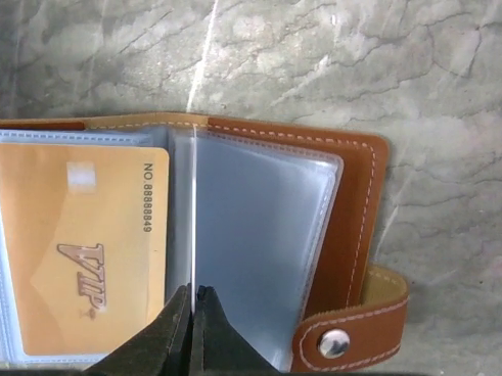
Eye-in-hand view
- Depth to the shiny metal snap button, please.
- The shiny metal snap button has a depth from the camera of 13.0 cm.
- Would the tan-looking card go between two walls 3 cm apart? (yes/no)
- No
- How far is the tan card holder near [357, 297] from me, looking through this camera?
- From the viewpoint of this photo, the tan card holder near [357, 297] is 14.3 cm away.
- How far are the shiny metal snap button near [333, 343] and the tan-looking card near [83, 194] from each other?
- Going straight from the shiny metal snap button near [333, 343] to the tan-looking card near [83, 194] covers 9.2 cm.
